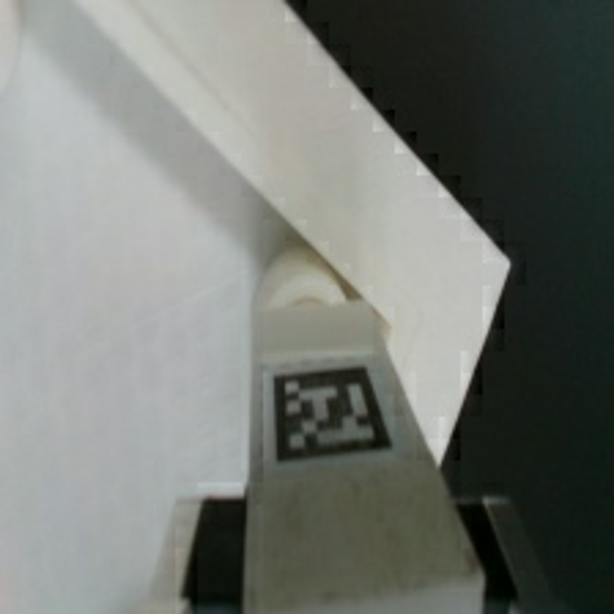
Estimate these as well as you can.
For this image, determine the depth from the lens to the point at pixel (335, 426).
Somewhere near 7.5 cm.

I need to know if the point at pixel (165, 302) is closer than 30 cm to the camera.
Yep.

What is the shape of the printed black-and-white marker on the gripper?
The marker is square.

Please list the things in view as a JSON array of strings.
["gripper", "black-and-white square marker", "white surface with a raised edge", "rounded off-white part", "dark background"]

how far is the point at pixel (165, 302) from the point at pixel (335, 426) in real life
~8.8 cm

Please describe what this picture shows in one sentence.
A gripper bearing a black-and-white square marker reaches towards a small, rounded, off-white part in the corner of a white object with a raised edge, against a dark background.

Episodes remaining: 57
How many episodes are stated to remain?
57 episodes

